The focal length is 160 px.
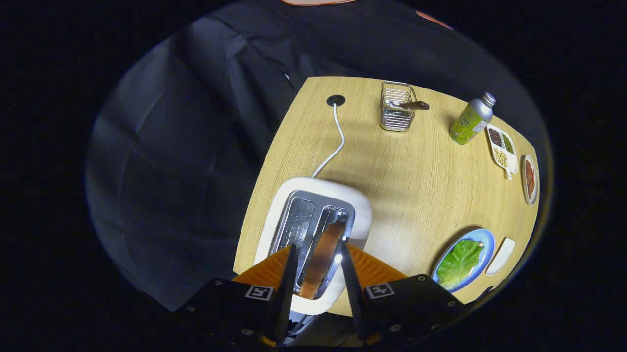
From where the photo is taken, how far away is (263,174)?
0.440 m

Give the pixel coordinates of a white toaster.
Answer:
(360, 205)

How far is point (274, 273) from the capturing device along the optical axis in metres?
0.091

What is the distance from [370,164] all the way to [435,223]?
21.9cm

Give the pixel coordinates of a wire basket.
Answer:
(396, 113)

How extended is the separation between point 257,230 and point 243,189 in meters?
0.462

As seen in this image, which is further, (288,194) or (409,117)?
(409,117)

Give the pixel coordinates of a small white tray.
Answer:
(502, 254)

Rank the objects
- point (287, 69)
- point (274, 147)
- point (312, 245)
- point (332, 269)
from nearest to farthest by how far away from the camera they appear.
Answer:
point (332, 269) → point (312, 245) → point (274, 147) → point (287, 69)

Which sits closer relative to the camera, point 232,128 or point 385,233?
point 385,233

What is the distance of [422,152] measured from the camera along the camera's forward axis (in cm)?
32.1

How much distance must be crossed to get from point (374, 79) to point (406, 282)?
2.030 feet

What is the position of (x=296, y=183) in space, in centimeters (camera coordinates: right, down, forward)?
(-2.8, 0.1, 20.9)

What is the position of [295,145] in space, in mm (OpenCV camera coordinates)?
(-63, -116, 431)

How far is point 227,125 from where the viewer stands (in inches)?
25.29

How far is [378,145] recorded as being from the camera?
0.361 metres

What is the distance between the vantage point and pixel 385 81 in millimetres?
285

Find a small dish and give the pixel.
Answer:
(530, 179)

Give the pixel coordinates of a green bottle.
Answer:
(470,121)

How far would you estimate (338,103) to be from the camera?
431 millimetres

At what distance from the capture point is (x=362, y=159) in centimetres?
36.4

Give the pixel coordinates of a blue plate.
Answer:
[485,238]

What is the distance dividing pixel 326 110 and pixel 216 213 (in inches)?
27.27
